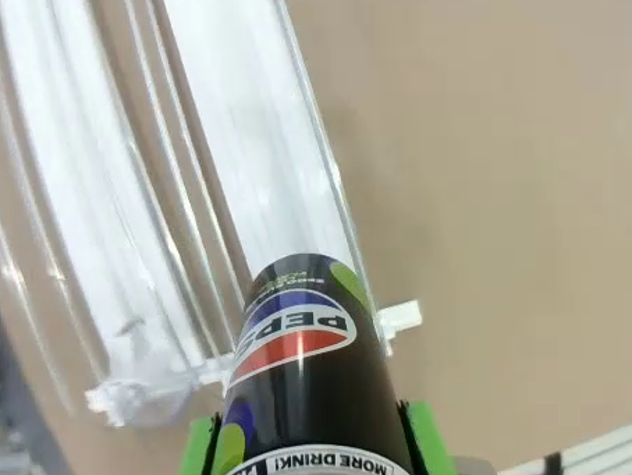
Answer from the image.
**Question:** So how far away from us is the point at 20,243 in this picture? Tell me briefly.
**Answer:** It's 320 mm away.

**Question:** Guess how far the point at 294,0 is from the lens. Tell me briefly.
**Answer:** The point at 294,0 sits about 296 mm away.

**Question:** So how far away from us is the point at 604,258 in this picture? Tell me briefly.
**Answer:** Maybe 328 mm.

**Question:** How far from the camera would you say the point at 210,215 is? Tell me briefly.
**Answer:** It's roughly 317 mm from the lens.

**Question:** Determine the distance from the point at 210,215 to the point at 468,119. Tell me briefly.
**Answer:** About 177 mm.

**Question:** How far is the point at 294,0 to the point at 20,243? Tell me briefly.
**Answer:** 250 mm

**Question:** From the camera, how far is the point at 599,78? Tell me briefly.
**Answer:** 306 mm or so.

